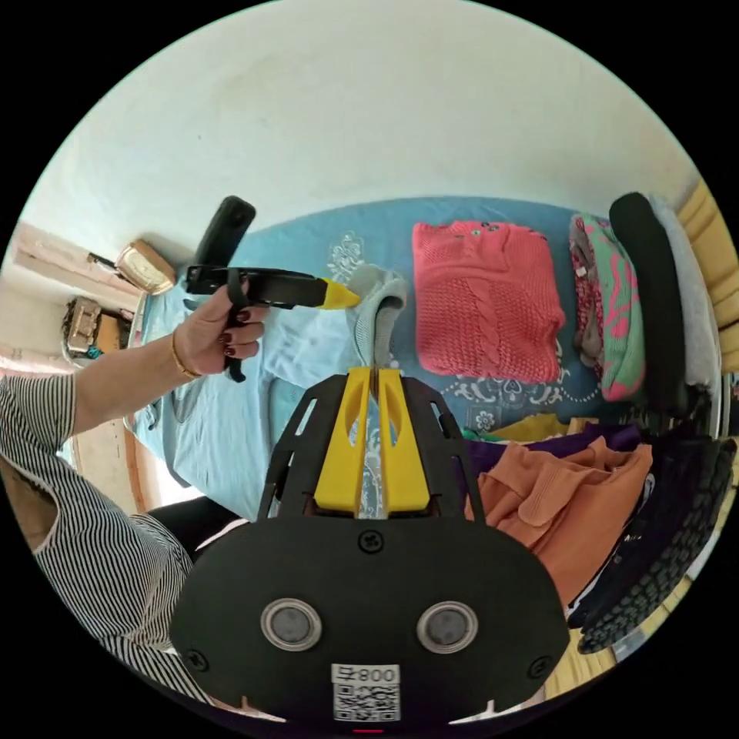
**Question:** Which sits closer to the camera, the point at (x=379, y=526) or the point at (x=478, y=416), in this frame? Use a full sentence.
**Answer:** Out of the point at (x=379, y=526) and the point at (x=478, y=416), closest to the camera is the point at (x=379, y=526).

**Question:** What's the spatial distance between the point at (x=443, y=344) and the point at (x=447, y=341)? Use a full sentence.
**Answer:** Taking depth into account, the point at (x=443, y=344) and the point at (x=447, y=341) are 1 centimetre apart.

**Question:** What's the z-distance of the point at (x=509, y=431) from the camera? Use a full sentence.
**Answer:** The photo places the point at (x=509, y=431) at a depth of 38 centimetres.

